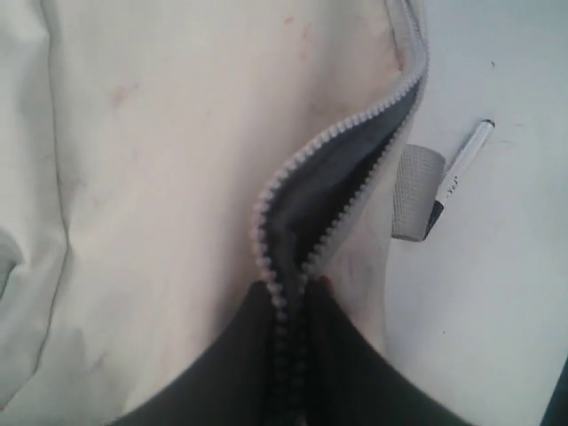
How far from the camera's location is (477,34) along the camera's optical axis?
42.2 cm

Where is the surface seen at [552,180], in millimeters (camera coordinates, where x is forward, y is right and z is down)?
(398, 243, -12)

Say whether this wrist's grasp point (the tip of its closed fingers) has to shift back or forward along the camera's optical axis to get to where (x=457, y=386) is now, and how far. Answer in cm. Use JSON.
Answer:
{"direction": "forward", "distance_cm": 20.3}

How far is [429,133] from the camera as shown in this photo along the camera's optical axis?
378mm

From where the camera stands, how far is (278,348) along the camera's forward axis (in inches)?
3.71

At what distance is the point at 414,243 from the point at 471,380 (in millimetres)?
107

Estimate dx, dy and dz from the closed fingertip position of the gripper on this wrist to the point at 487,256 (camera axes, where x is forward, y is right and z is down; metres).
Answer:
(0.240, 0.165, 0.020)

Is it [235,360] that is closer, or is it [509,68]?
[235,360]

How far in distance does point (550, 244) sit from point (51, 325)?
385 millimetres

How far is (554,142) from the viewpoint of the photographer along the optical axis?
1.348 feet

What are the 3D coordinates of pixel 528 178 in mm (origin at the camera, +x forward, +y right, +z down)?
(392, 218, -13)

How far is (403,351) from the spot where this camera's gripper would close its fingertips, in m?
0.23

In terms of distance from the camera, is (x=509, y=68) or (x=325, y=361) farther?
(x=509, y=68)

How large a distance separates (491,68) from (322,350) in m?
0.41

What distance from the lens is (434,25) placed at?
411 millimetres

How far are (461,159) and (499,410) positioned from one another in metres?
0.20

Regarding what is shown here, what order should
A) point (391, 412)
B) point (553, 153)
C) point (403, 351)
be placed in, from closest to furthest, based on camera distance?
point (391, 412), point (403, 351), point (553, 153)

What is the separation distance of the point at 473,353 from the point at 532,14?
13.49 inches

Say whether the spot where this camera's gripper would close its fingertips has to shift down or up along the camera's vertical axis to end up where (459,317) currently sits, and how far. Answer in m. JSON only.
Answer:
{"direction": "down", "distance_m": 0.063}

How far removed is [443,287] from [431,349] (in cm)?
4.7

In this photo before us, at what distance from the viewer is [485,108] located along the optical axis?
0.40m

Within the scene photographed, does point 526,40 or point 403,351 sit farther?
point 526,40

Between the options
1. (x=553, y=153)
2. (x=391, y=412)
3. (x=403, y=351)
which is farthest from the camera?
(x=553, y=153)

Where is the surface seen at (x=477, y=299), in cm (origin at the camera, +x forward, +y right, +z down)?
(34.6, 15.3, 8.3)

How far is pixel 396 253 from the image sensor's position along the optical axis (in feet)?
1.11

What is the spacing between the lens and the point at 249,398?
0.07 m

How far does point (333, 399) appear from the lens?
0.07m
